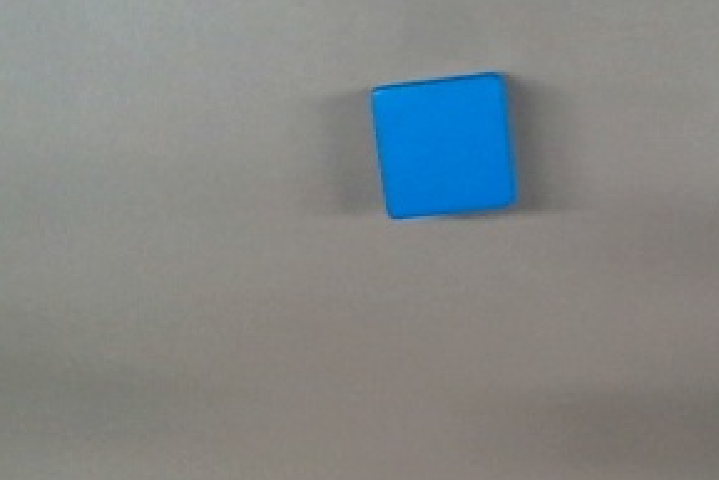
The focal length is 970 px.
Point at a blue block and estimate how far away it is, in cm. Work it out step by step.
Location: (444, 140)
Edge pixels: (378, 152), (510, 139)
Apparent span = √((510 − 378)² + (152 − 139)²) = 133 px
Real span ≈ 4.9 cm
Depth = focal length × real span ÷ apparent span = 970 × 4.9 ÷ 133 = 35.7 cm
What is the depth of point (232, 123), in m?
0.403
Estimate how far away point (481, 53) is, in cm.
39.4
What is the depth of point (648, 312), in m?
0.422
